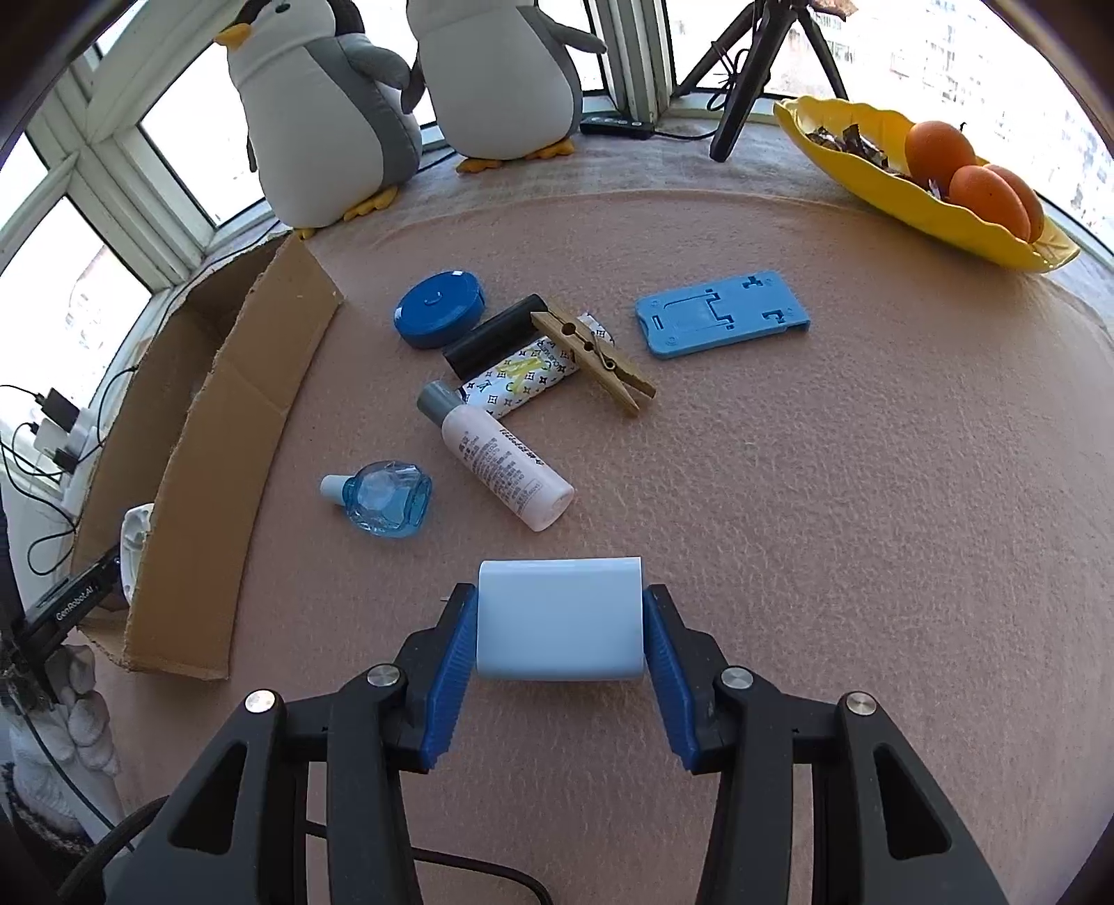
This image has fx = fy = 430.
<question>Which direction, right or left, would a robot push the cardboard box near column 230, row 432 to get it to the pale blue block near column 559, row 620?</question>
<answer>right</answer>
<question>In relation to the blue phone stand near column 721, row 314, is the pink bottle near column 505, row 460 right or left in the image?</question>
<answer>left</answer>
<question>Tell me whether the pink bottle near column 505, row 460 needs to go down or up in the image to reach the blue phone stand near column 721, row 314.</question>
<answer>up</answer>
